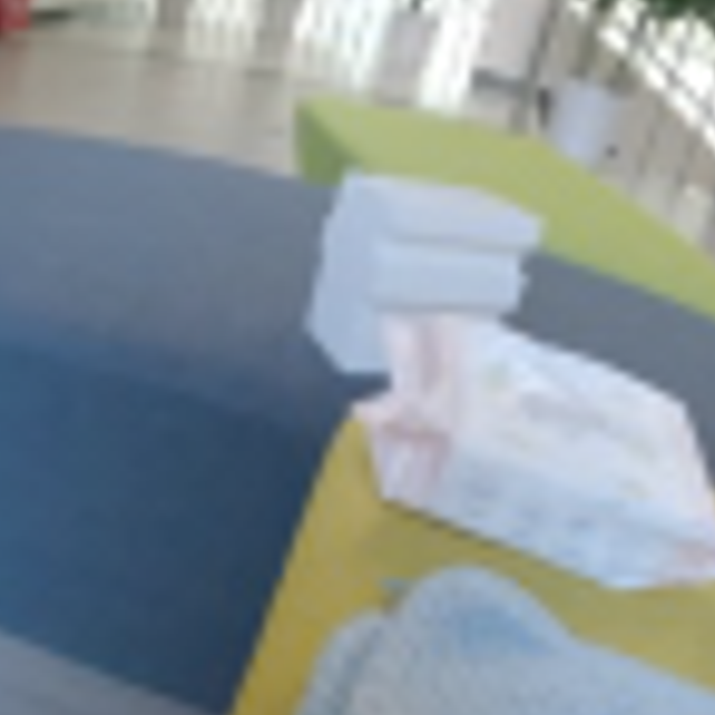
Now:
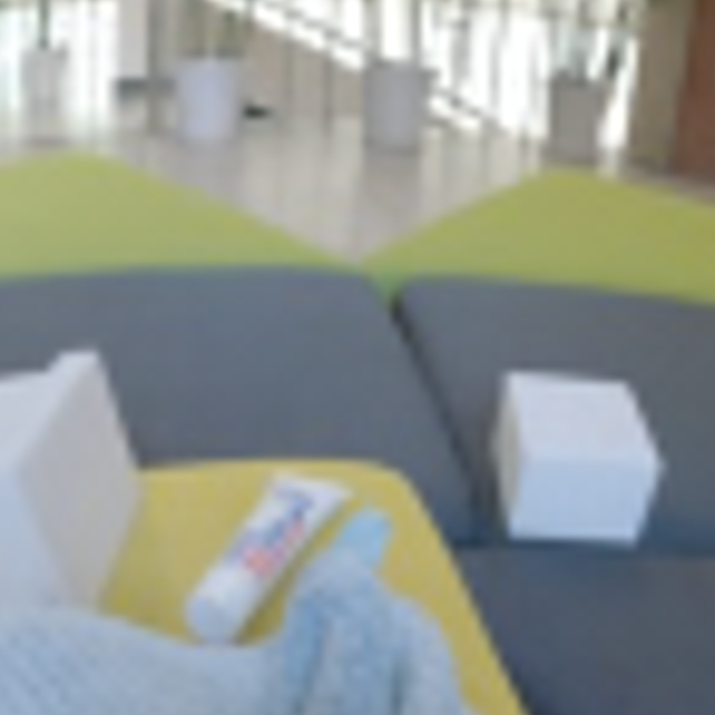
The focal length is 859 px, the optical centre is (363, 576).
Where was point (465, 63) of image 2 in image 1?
out of view
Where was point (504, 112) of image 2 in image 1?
out of view
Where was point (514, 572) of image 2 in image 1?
out of view
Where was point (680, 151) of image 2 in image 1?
out of view
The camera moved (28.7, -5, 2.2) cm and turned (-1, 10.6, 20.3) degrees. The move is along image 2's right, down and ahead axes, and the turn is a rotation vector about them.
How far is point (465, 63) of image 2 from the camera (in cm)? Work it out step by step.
Match in image 1: out of view, so can't triangulate
Depth ≈ 422.2 cm
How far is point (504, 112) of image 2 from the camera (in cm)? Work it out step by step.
Match in image 1: out of view, so can't triangulate
Depth ≈ 449.1 cm
